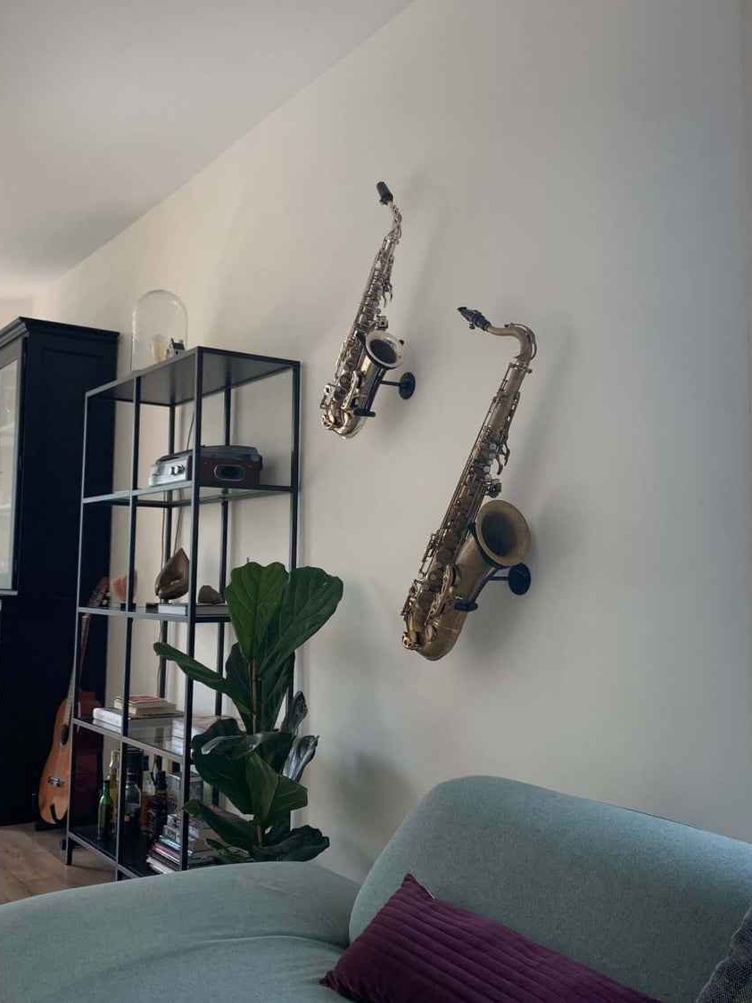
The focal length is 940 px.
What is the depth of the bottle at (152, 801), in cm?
351.2
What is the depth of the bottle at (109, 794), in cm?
375.0
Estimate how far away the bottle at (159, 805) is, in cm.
346.3
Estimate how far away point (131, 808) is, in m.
3.598
